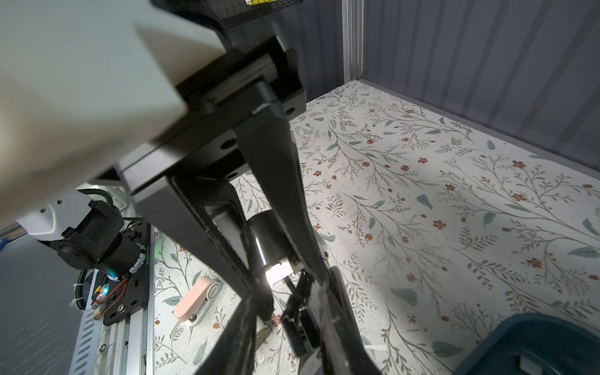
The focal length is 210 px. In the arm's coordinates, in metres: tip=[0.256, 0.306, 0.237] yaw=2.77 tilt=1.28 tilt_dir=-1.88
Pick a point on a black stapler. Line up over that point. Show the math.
Black stapler: at (259, 240)
Where the gripper would land: (325, 372)
Offset right in the picture ≈ -0.009 m
Offset up in the picture ≈ 0.021 m
Picture right, in the arm's axes = (cos(yaw), sin(yaw)) = (cos(2.77), sin(2.77)) = (-0.932, 0.363)
Picture up, in the arm's axes = (-sin(yaw), cos(yaw)) = (-0.363, -0.932)
Move = offset right · picture right + offset up · picture up = -0.009 · (-0.932, 0.363) + 0.021 · (-0.363, -0.932) = (0.001, -0.023) m
Goal = tip + move = (0.256, 0.306) + (0.001, -0.023) = (0.257, 0.283) m
Distance to move = √(0.001² + (-0.023)²) = 0.023 m
Lined up before moving (within 0.02 m)? 0.023 ≥ 0.02, so no
